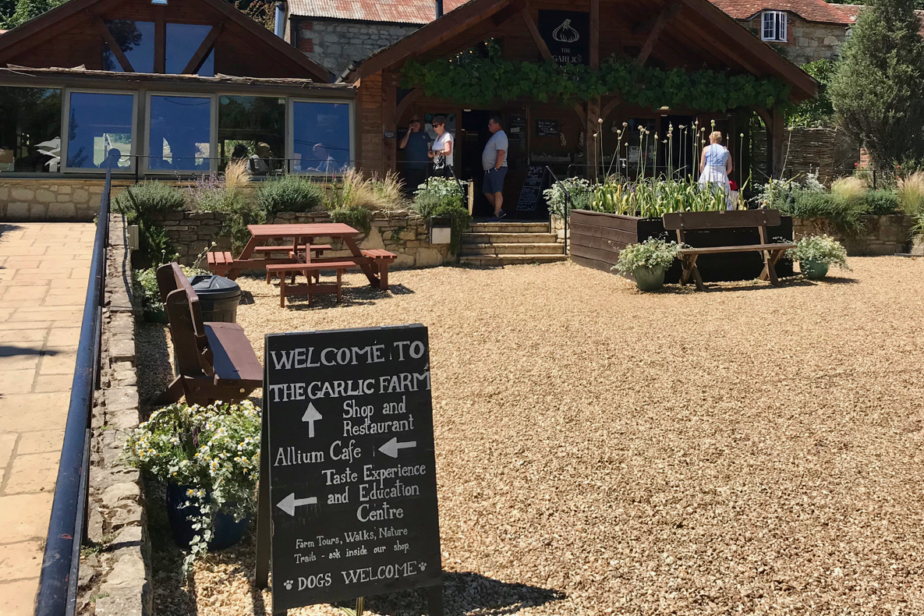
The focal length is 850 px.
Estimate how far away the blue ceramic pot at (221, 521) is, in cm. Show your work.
Edge pixels: (166, 491), (244, 532)
Actual size ≈ 35.0 cm
Apparent size = √((244 - 166)² + (532 - 491)²) = 88 px
Distance from the camera = focal length · actual size / apparent size = 850 · 35.0 / 88 = 338.1 cm
